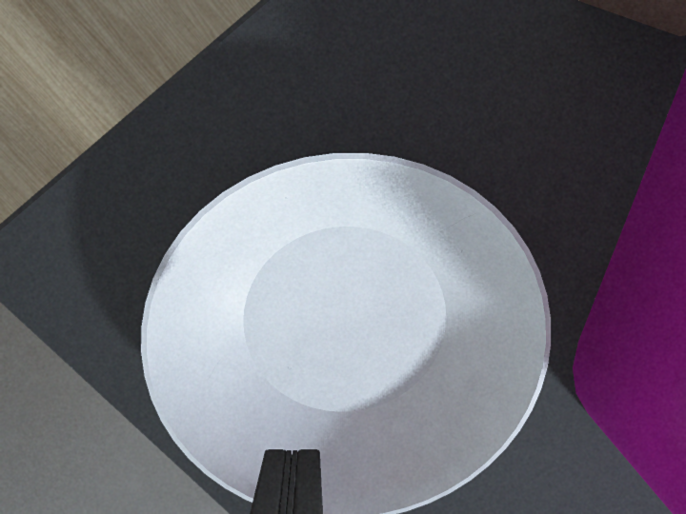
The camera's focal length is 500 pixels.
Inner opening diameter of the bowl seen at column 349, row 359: 12 centimetres
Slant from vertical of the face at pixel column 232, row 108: 90°
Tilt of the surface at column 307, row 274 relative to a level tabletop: 0°
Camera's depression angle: 72°
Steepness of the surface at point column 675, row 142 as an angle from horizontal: 90°
